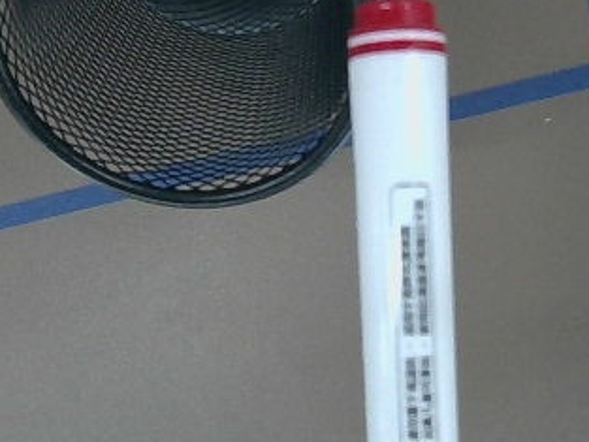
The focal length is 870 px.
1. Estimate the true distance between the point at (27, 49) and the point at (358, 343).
Just about 22 cm.
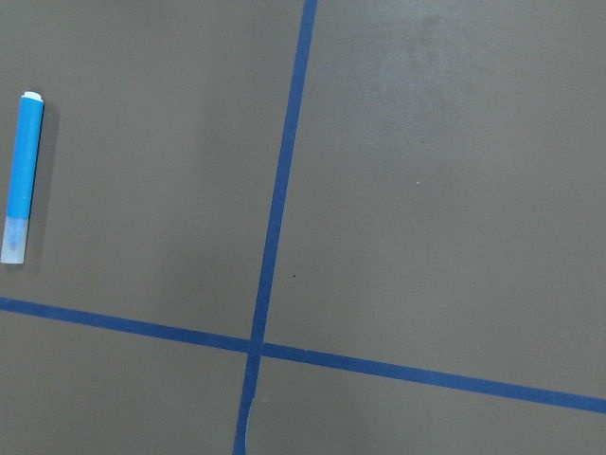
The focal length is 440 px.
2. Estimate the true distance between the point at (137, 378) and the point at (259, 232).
Just about 15 cm.
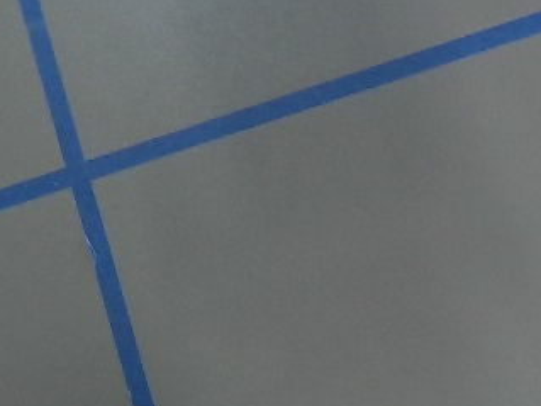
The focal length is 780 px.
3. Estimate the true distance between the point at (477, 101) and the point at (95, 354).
Just about 22 cm.
